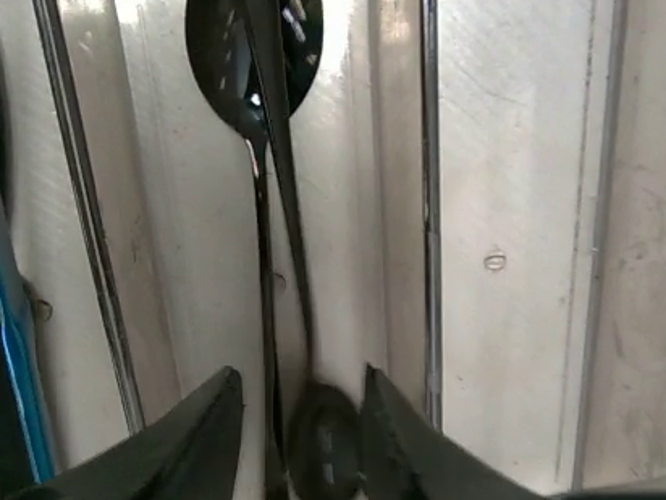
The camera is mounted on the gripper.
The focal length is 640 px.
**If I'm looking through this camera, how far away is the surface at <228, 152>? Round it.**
8 inches

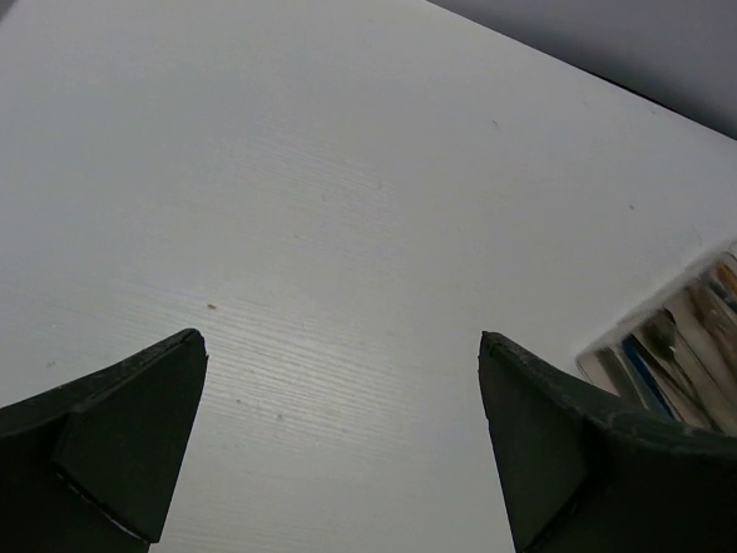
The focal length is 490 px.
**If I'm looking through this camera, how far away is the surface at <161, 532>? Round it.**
4 inches

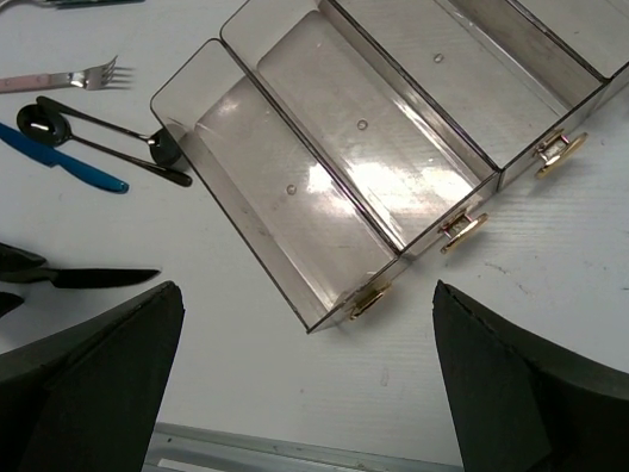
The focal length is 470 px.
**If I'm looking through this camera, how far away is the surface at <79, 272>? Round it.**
18 inches

